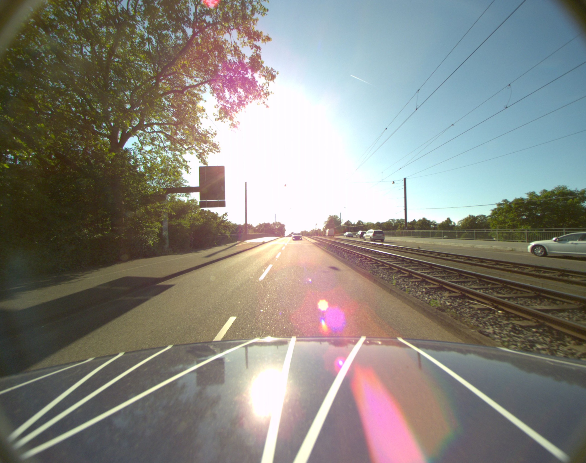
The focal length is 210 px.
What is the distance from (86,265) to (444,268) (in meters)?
14.5

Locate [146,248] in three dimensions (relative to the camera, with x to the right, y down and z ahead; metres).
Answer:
(-8.71, 0.88, 12.13)

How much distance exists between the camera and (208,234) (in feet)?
69.5

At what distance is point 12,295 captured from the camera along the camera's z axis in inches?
211

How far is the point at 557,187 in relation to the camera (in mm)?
21519

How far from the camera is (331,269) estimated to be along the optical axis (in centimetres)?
872

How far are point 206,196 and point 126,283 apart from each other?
9465 millimetres

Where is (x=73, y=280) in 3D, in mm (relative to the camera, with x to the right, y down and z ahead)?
(-7523, 1582, 7028)

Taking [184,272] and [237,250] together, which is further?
[237,250]

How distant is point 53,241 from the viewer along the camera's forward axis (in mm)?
7566

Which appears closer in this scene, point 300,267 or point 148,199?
point 300,267

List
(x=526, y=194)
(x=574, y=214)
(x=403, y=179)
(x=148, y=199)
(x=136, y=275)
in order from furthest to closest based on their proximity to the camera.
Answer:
(x=403, y=179) > (x=526, y=194) > (x=574, y=214) > (x=148, y=199) > (x=136, y=275)

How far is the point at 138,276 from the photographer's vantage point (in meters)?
7.69

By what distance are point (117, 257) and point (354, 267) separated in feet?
36.9

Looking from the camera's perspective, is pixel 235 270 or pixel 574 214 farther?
pixel 574 214

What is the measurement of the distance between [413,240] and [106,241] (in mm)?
31173

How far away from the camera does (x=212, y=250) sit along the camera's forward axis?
18.2 meters

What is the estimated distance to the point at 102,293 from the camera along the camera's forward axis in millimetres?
5623

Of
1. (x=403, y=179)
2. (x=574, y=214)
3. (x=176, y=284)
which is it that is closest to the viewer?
(x=176, y=284)

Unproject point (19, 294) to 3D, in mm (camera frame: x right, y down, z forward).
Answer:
(-7246, 1601, 5429)

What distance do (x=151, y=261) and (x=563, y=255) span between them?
22.0 meters

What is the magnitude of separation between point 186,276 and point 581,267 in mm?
16875

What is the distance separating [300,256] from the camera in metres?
13.7
